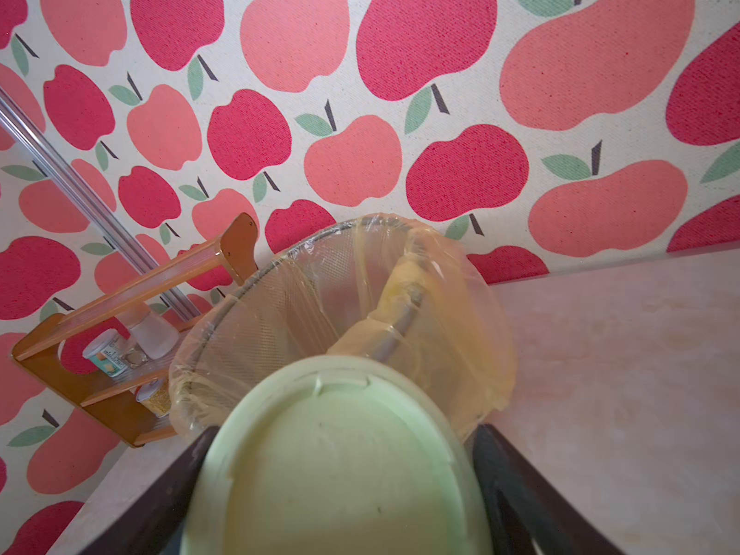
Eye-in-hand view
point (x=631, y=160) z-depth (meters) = 0.454
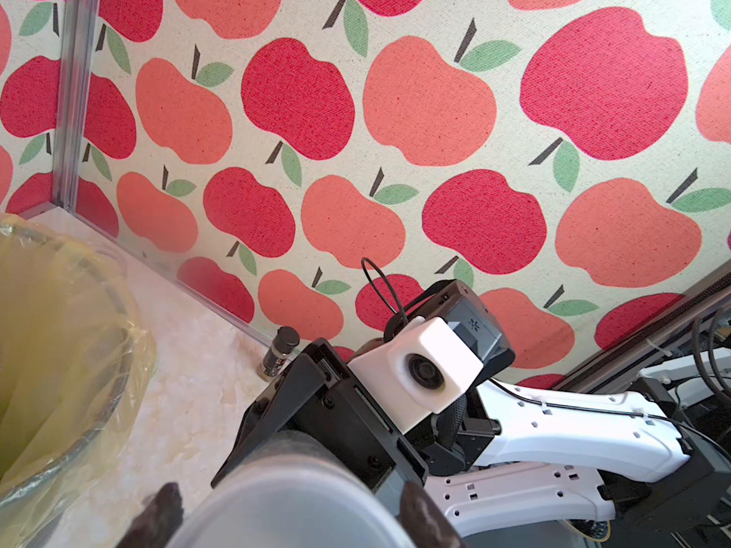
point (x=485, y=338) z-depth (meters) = 0.184
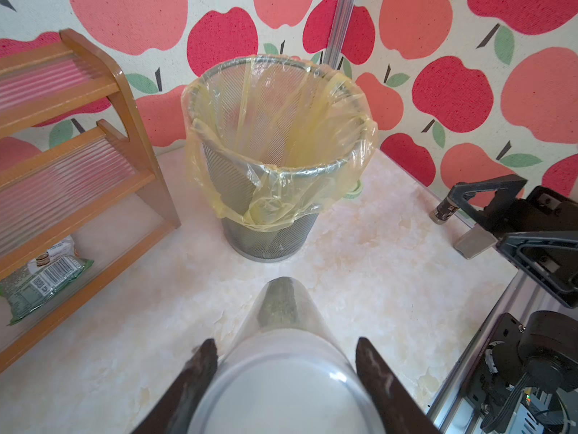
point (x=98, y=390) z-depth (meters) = 0.346
